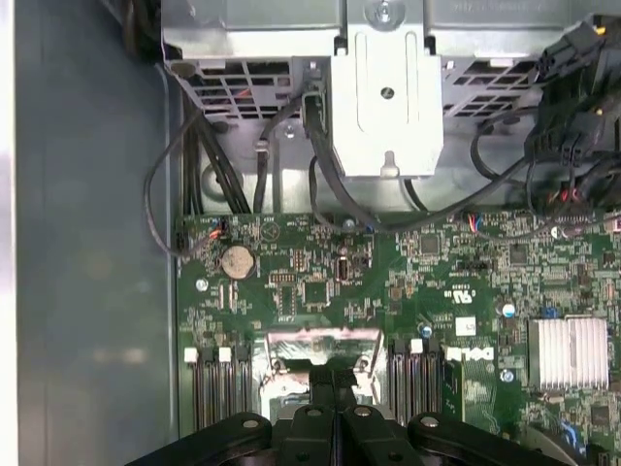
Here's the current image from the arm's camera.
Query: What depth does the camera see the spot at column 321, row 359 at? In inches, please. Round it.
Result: 10 in
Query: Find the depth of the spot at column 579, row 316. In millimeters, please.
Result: 243 mm
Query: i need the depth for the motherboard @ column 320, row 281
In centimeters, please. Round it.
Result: 25 cm
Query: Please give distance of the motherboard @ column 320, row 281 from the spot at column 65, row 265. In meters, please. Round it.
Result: 0.15 m
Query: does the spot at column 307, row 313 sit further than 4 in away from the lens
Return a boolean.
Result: true
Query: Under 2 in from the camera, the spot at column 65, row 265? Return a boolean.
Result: false
